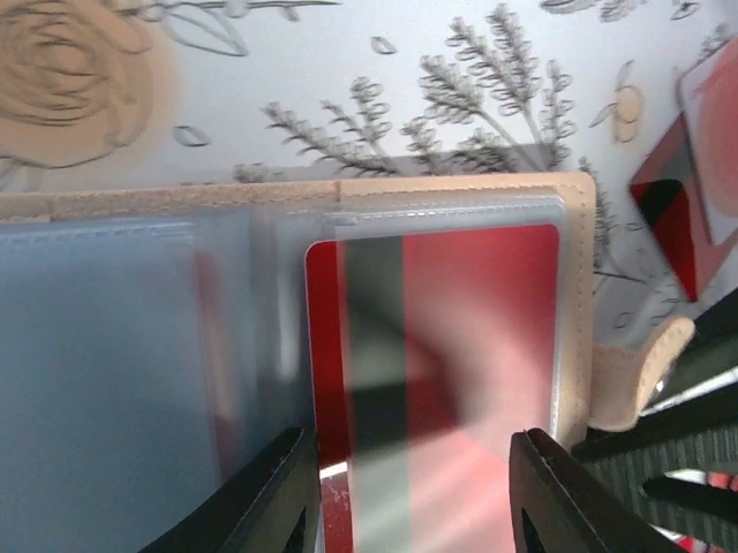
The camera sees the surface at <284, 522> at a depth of 74 millimeters.
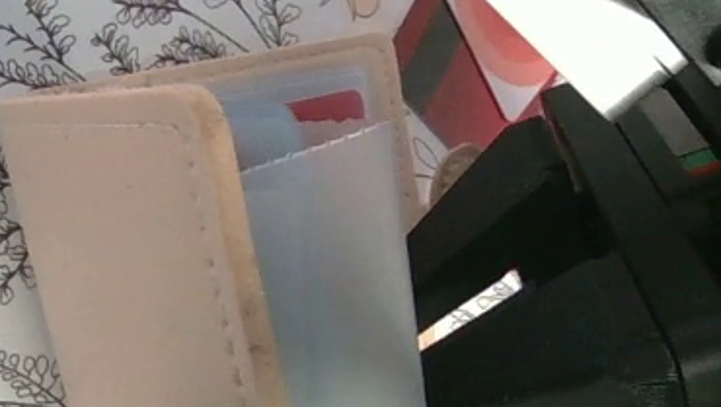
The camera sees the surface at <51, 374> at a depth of 143 millimeters.
